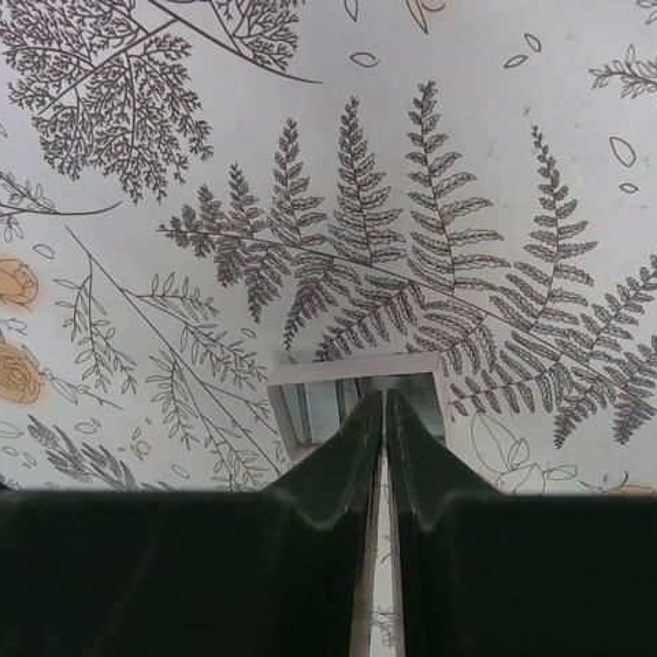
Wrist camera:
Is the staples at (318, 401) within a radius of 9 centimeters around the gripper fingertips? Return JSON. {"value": true}
